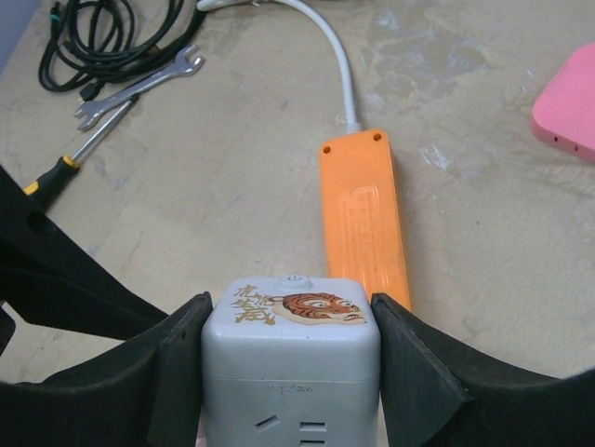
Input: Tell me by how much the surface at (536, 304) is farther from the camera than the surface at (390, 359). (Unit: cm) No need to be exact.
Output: 12
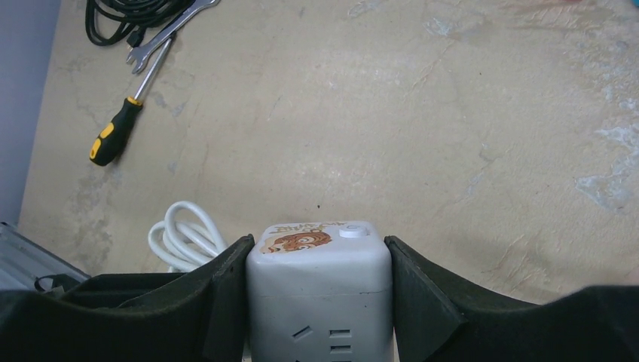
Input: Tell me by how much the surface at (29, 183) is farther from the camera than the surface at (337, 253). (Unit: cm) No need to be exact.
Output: 42
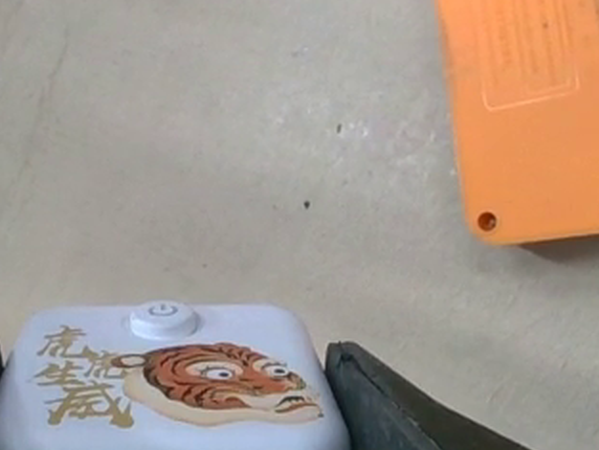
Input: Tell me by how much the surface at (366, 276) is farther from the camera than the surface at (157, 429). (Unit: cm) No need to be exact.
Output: 21
